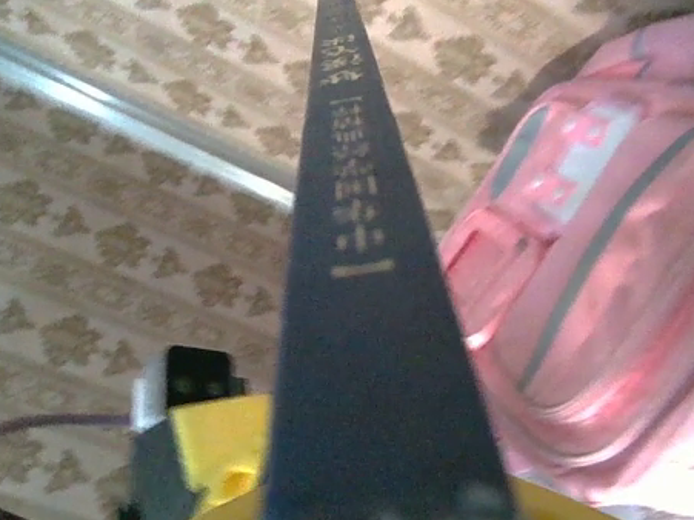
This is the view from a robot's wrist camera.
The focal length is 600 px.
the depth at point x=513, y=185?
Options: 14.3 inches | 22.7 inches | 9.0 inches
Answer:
22.7 inches
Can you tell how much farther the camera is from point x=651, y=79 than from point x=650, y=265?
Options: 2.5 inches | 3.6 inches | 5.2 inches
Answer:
5.2 inches
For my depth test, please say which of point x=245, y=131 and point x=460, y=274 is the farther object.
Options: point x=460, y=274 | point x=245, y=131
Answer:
point x=245, y=131
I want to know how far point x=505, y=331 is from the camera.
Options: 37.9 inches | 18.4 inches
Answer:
18.4 inches
